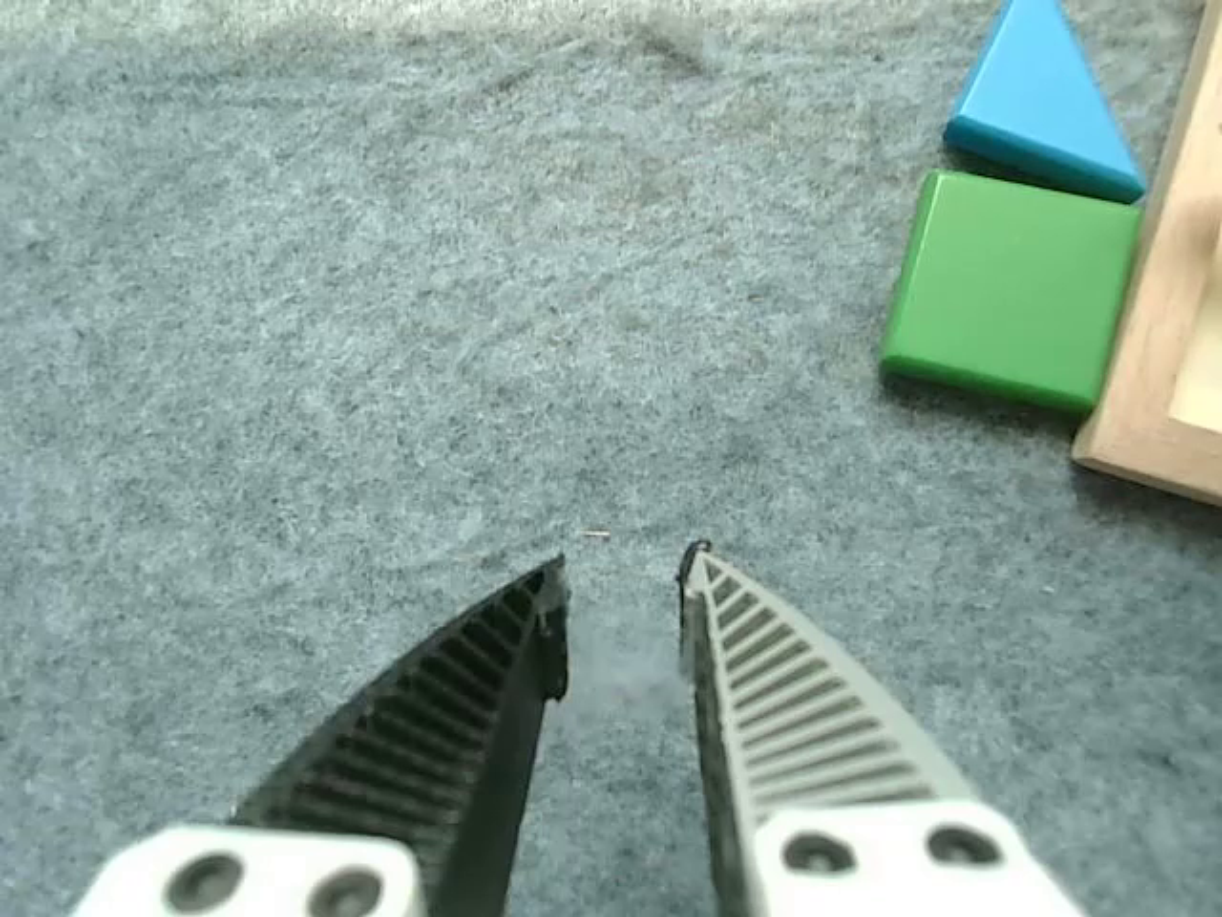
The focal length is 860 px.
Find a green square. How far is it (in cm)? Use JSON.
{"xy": [1016, 268], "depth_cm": 14.5}
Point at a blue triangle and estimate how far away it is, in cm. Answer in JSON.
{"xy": [1033, 113], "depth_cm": 14.7}
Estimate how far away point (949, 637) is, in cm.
15.0
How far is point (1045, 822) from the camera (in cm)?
14.4
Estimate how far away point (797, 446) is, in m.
0.157
